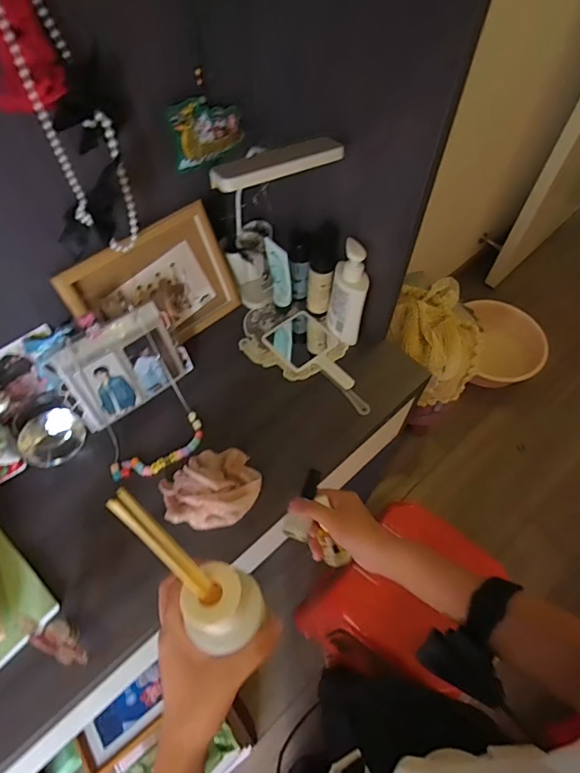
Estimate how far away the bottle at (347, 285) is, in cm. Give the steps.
Edge pixels: (360, 242), (340, 341)
Actual size ≈ 14.6 cm
Size in pixels = sqrt((360 - 340)^2 + (341 - 242)^2) = 101 px
Focal length ≈ 450 px
Depth = focal length * actual size / size in pixels = 450 * 14.6 / 101 = 65.0 cm
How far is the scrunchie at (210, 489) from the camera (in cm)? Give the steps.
Edge pixels: (158, 487), (262, 487)
Actual size ≈ 13.0 cm
Size in pixels = 262 - 158 = 104 px
Depth = focal length * actual size / size in pixels = 450 * 13.0 / 104 = 56.2 cm
